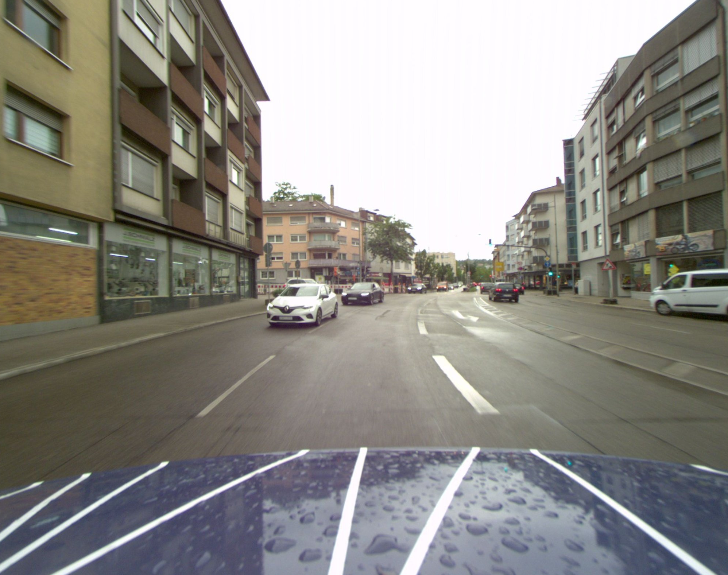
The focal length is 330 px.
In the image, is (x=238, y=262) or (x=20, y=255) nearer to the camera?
(x=20, y=255)

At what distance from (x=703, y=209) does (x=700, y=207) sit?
679 millimetres

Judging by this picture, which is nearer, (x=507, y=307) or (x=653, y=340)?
(x=653, y=340)

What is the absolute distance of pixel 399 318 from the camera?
1390cm

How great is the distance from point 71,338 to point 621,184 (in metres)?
32.0

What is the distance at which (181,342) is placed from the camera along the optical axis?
9099 mm

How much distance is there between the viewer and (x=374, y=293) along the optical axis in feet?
72.0

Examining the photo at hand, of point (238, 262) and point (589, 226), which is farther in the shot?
point (589, 226)

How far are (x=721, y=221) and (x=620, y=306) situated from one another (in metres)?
6.01

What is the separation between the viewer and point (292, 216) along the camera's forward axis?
5115 centimetres

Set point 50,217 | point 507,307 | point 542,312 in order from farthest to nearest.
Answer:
point 507,307
point 542,312
point 50,217

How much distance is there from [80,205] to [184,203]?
23.6 ft

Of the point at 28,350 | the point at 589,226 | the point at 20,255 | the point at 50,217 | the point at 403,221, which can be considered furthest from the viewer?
the point at 403,221

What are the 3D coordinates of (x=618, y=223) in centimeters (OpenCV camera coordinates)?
(1916, -482, 2495)

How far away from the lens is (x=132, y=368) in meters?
6.48

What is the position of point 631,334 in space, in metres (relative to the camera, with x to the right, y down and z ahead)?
(7.92, 1.37, 9.86)

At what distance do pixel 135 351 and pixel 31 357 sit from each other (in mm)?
1786

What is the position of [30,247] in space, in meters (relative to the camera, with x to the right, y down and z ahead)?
(-8.63, -1.04, 8.55)

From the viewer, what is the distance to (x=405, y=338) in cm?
925

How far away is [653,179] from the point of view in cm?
1985

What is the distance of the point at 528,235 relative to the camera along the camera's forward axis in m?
64.2

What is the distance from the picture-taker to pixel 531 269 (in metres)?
63.2

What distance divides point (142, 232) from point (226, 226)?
6.79 metres
